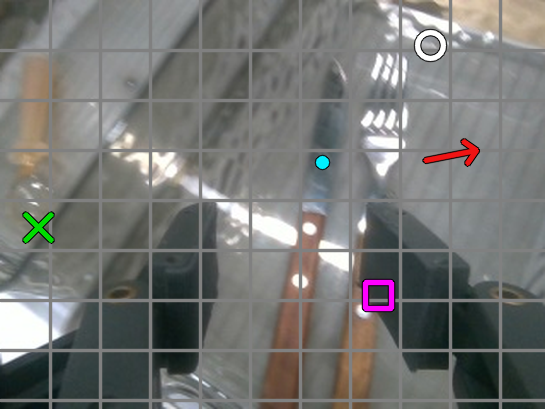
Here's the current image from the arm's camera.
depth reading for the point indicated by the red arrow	0.207 meters
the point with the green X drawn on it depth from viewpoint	0.216 meters
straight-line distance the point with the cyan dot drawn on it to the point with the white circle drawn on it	0.104 meters
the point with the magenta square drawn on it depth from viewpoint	0.091 meters
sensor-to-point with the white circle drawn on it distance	0.234 meters
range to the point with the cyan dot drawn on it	0.214 meters
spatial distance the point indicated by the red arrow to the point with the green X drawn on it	0.256 meters
